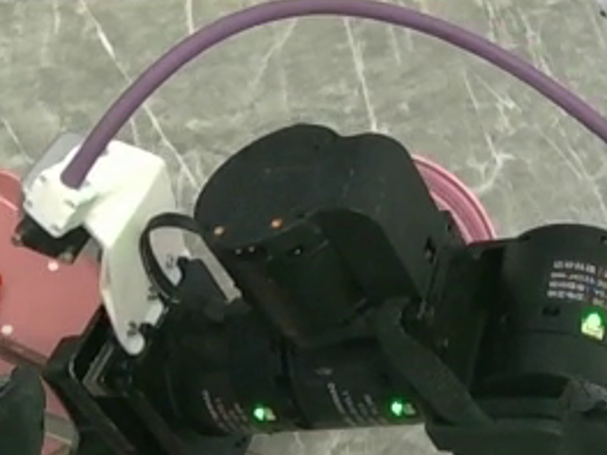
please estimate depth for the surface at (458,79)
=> It's 82.3 cm away.
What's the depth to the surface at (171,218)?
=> Estimated at 34.3 cm.
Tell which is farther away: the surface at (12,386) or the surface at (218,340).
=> The surface at (218,340) lies farther out.
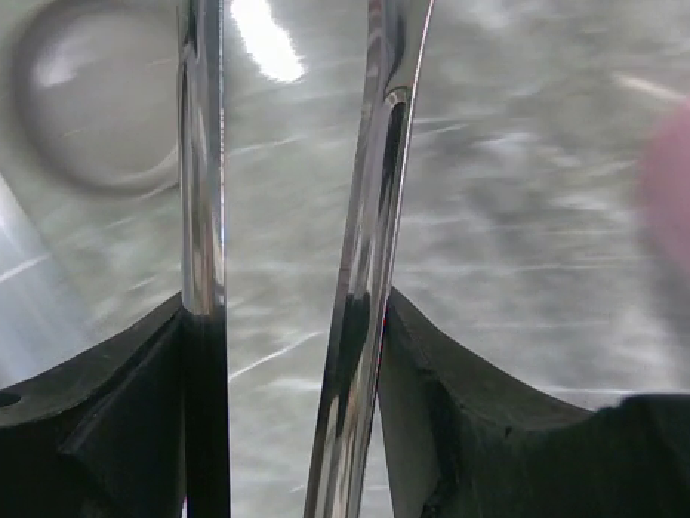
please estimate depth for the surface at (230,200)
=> It's 33.5 cm away.
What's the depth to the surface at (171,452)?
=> Estimated at 10.7 cm.
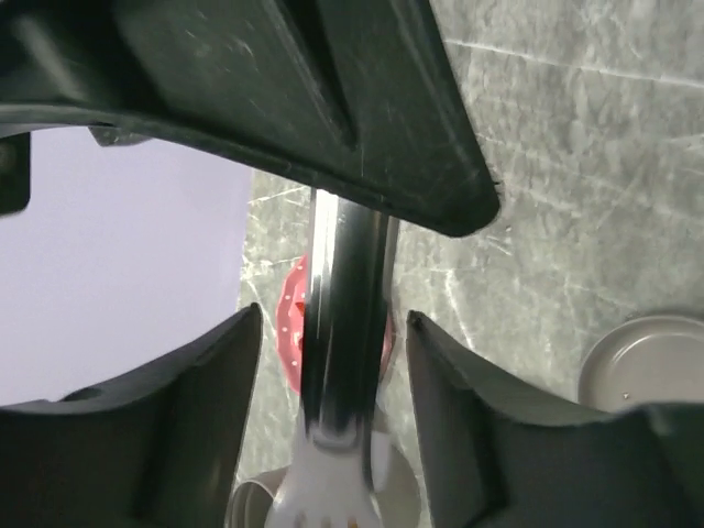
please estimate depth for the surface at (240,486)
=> It's 38.6 cm away.
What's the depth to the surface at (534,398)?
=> Estimated at 7.4 cm.
